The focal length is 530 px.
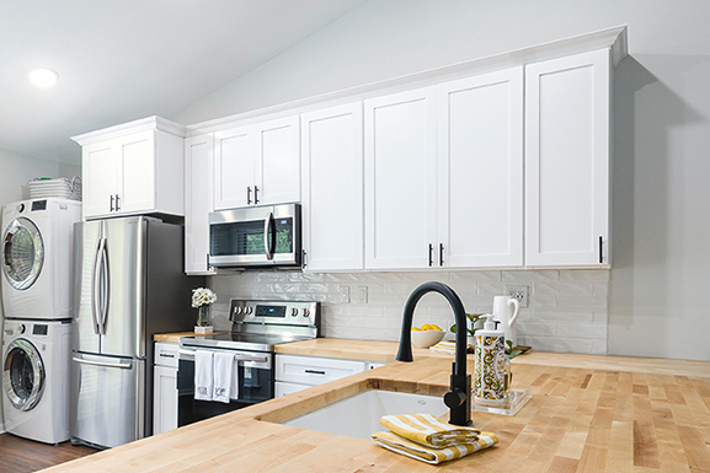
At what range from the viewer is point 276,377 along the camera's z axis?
3.04m

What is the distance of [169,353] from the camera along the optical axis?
11.4ft

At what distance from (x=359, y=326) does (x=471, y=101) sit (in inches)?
59.8

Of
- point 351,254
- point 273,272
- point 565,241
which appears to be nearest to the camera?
point 565,241

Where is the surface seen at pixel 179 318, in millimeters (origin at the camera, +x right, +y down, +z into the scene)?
(-1342, 629, 3839)

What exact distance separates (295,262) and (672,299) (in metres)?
2.02

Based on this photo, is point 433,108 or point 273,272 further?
point 273,272

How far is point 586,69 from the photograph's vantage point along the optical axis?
2.77 meters

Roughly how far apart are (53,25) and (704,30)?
3.41 m

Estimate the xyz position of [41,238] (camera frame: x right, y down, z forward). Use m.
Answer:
(-2.44, 0.02, 3.88)

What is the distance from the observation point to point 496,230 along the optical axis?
2868 mm

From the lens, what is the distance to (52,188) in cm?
422

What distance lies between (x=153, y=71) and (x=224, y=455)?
3360mm

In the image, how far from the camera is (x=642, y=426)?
1.33 m

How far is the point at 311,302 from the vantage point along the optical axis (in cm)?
367

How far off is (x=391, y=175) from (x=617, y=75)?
1236 mm

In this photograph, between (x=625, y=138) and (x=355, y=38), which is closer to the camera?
(x=625, y=138)

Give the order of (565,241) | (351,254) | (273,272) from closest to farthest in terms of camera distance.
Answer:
(565,241) < (351,254) < (273,272)

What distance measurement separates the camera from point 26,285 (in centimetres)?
390

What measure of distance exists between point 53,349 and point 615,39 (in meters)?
4.06

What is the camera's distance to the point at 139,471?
0.86m

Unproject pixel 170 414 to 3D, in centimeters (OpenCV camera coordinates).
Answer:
(-128, 124, 343)

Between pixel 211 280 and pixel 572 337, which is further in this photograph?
pixel 211 280
